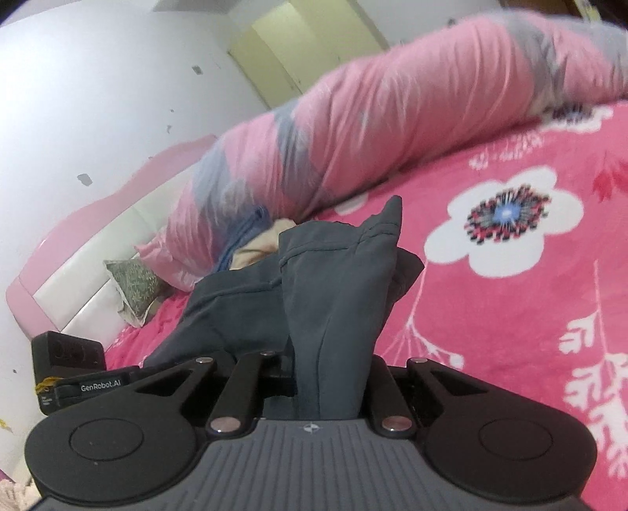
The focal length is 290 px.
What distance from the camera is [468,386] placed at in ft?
0.23

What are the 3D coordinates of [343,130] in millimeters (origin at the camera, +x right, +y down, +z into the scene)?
(66, -295, 569)

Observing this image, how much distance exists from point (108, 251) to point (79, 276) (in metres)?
0.17

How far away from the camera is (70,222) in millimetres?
938

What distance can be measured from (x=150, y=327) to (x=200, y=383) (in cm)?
92.4

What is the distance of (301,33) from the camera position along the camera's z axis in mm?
1662

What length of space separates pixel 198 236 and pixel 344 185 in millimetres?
420

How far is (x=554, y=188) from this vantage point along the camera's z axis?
0.30 metres

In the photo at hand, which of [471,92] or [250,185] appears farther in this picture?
[250,185]

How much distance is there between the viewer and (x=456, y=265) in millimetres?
331

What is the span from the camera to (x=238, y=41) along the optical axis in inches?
69.52

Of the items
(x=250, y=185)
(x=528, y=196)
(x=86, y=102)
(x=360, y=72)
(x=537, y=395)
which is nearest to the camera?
(x=537, y=395)

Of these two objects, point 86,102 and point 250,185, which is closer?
point 250,185

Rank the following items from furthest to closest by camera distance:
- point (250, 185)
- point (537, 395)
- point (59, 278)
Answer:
point (59, 278) > point (250, 185) > point (537, 395)

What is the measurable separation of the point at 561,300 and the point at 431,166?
1.510ft

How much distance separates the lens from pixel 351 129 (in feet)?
1.83

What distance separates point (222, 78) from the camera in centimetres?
179.0

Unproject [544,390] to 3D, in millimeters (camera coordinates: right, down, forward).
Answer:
(170, 87, 150)

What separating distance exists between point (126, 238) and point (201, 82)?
4.249 ft

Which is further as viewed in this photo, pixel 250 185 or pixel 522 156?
pixel 250 185

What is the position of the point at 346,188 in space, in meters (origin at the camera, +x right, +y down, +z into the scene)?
(0.083, -0.195, 0.678)

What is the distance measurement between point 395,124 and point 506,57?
305 millimetres

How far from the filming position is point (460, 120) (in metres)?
0.49
